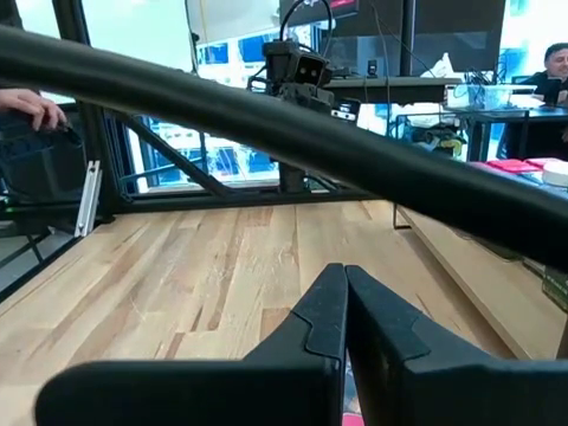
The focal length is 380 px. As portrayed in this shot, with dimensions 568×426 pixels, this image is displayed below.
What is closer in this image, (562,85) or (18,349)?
(18,349)

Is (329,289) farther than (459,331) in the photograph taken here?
No

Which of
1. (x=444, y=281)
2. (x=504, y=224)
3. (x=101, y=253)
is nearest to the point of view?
(x=504, y=224)

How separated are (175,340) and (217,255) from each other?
0.631ft

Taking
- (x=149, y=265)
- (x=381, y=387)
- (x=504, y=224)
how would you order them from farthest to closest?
(x=149, y=265) > (x=381, y=387) > (x=504, y=224)

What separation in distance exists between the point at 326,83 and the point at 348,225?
0.768ft

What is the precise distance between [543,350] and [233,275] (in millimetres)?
352

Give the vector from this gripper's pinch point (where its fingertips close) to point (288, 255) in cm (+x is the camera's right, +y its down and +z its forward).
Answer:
(-1.1, 4.1, 44.1)

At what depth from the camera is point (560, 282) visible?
12.12 inches

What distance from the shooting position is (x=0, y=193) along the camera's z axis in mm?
776

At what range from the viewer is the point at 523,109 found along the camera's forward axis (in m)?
2.31

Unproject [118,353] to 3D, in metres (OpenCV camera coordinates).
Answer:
(-0.157, 0.134, 0.374)

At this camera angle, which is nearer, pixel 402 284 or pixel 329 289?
pixel 329 289

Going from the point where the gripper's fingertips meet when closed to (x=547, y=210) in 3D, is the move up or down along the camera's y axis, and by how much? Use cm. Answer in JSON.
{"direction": "up", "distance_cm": 1.9}

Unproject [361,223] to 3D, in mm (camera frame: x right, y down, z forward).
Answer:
(133, 17, 646)

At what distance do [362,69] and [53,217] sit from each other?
95.4 centimetres

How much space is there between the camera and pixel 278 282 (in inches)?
18.82

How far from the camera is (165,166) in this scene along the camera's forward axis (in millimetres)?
802

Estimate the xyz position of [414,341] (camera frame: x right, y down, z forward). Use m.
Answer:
(0.022, 0.021, 0.062)

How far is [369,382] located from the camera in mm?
75

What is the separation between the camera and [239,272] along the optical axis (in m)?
0.51

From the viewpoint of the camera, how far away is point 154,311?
437mm

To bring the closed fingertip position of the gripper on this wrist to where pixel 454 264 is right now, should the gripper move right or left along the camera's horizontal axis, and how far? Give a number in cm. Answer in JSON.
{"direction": "right", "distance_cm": 16.6}

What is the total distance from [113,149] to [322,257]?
456 mm

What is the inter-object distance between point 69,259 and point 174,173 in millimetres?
294

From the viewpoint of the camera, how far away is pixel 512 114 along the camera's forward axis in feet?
7.37

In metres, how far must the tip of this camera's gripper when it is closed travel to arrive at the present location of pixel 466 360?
0.06
